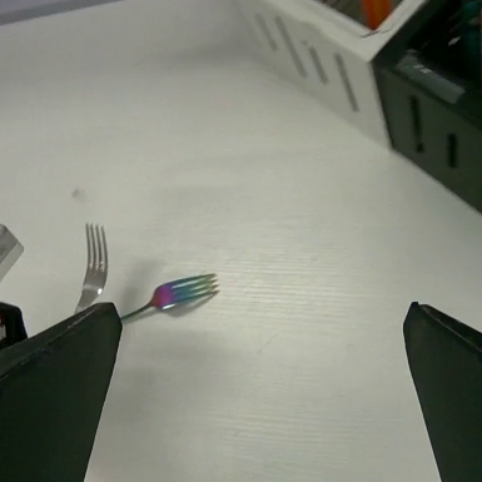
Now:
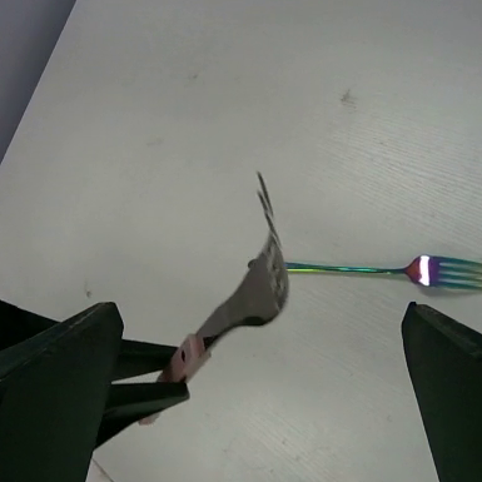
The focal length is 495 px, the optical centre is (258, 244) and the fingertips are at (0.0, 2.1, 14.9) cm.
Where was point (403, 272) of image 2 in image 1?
[151, 304]
